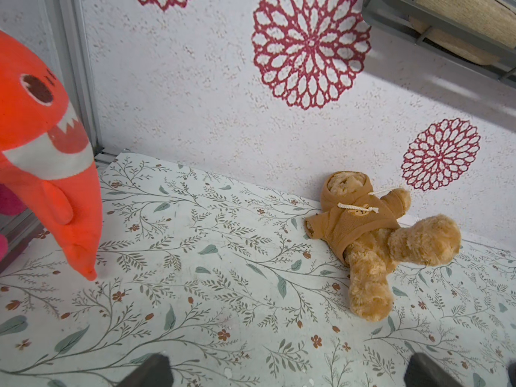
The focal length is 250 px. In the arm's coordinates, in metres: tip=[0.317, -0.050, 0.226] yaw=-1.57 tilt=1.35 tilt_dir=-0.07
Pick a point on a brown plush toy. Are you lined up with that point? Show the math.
Brown plush toy: pixel (355, 222)
Spot straight below the gripper: below the image
Error right in the image ~ 0.157 m
Error up in the image ~ 0.301 m
Image right, in the arm's axes = (cos(yaw), sin(yaw)) = (cos(-1.57), sin(-1.57)) = (0.001, -1.000)
Image up, in the arm's axes = (-sin(yaw), cos(yaw)) = (1.000, 0.001)
Move = error right * image right + error up * image up = 0.157 * (0.001, -1.000) + 0.301 * (1.000, 0.001) = (0.301, -0.157) m
Goal = tip + move = (0.317, -0.050) + (0.301, -0.157) = (0.618, -0.207) m
Length of the move = sqrt(0.301**2 + (-0.157)**2) = 0.339 m
Lined up (within 0.02 m)? 0.339 >= 0.02, so no
